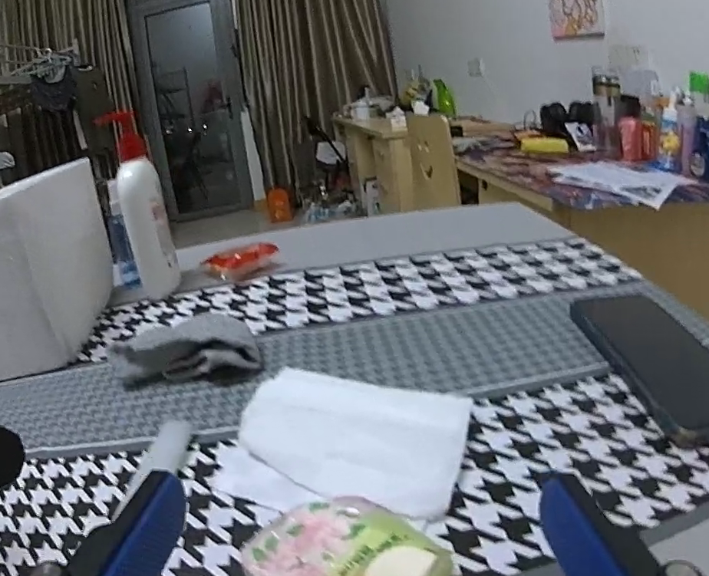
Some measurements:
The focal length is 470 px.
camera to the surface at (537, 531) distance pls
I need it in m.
0.174 m.
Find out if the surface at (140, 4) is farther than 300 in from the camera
No.
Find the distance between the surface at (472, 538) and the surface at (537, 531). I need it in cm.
3.0 cm.
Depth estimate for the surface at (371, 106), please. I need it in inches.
112.9 in.
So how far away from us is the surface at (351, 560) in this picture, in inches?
5.9 in.
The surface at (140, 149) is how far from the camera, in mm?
429 mm.
